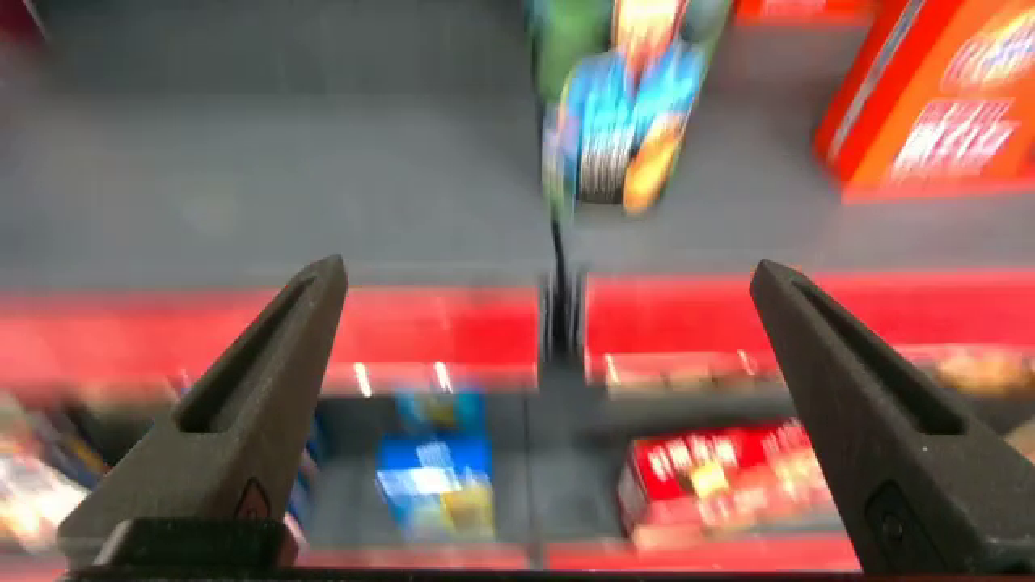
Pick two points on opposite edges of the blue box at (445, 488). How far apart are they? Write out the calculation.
Physical size: about 9.3 cm
Endpoints: (380, 488), (490, 488)
Apparent size = 490 - 380 = 110 px
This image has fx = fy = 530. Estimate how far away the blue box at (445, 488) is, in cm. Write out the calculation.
Depth = focal length * physical size / apparent size = 530 * 9.3 / 110 = 44.8 cm
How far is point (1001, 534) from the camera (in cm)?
6.3
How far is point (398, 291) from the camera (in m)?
0.219
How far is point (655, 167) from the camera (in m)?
0.224
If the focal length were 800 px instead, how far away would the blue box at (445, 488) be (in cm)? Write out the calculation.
Depth = focal length * physical size / apparent size = 800 * 9.3 / 110 = 67.6 cm
